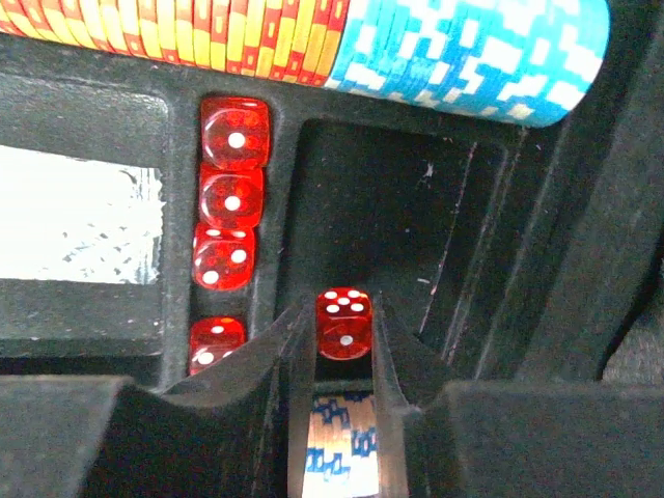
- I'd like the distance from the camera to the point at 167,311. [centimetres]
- Its depth is about 15.0 cm.
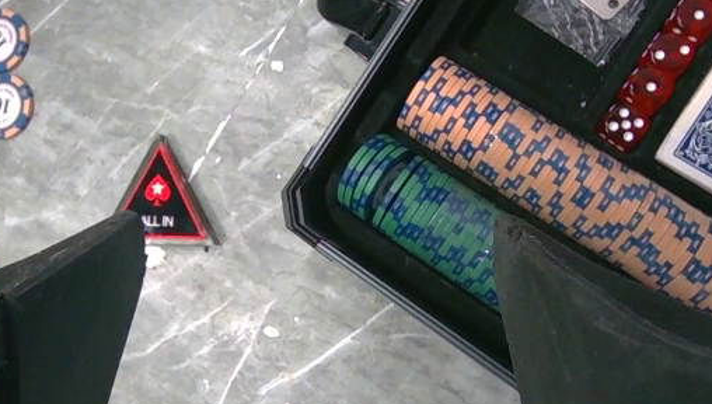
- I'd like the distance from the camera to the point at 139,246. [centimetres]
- Its depth is about 14.7 cm.
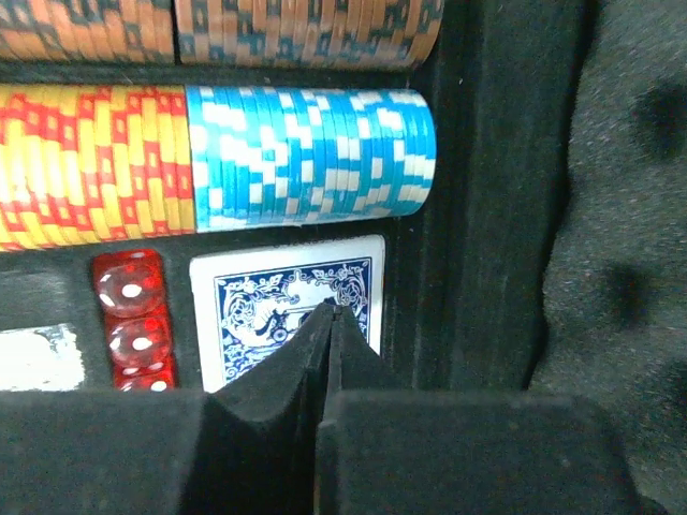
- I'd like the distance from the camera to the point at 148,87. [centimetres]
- Its depth is about 11.7 cm.
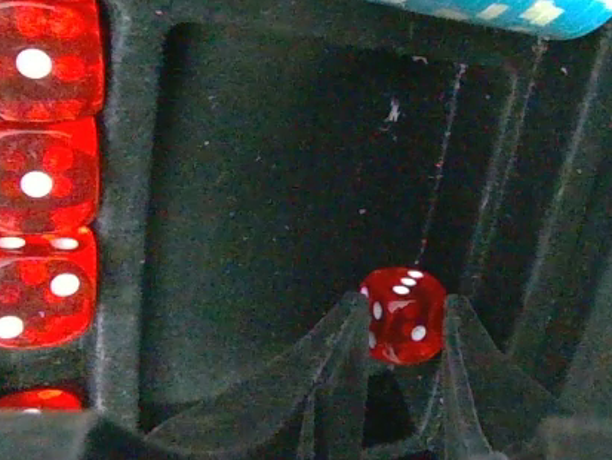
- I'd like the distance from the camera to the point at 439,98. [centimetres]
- Its depth is about 14.2 cm.
